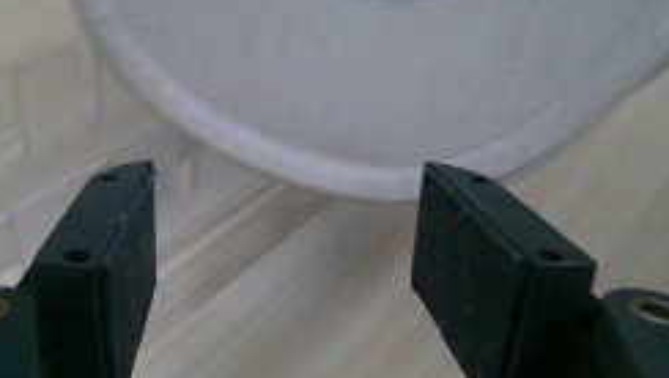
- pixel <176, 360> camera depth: 0.217 m
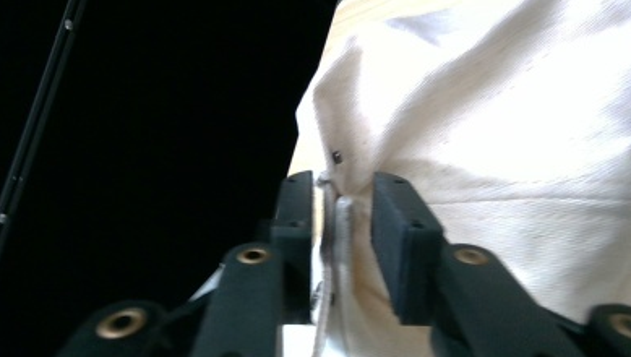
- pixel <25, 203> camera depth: 0.936 m
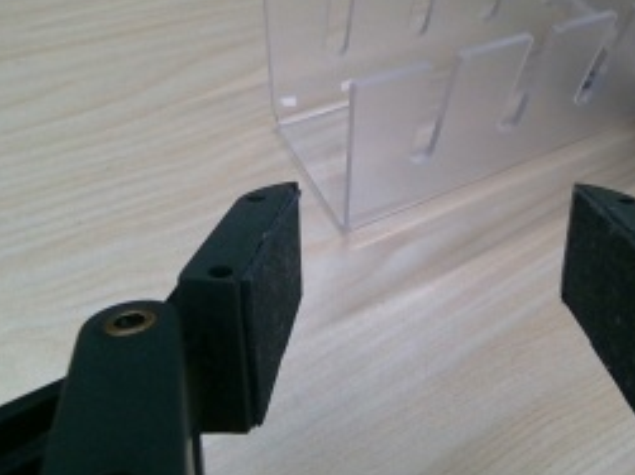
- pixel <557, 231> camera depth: 0.205 m
